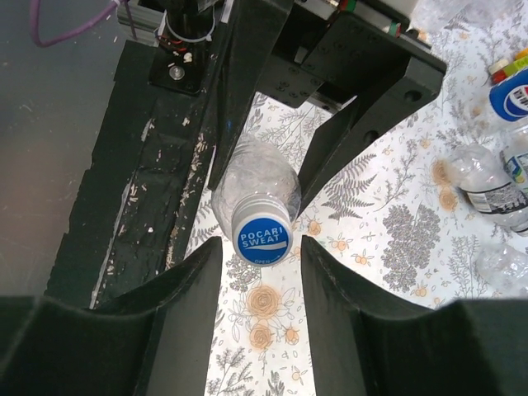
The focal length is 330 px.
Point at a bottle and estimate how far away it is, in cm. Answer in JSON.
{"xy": [473, 169], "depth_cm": 43.5}
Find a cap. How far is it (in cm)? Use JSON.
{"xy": [261, 224], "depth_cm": 15.4}
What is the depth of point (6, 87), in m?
0.399
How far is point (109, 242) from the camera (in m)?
0.387
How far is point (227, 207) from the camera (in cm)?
19.1
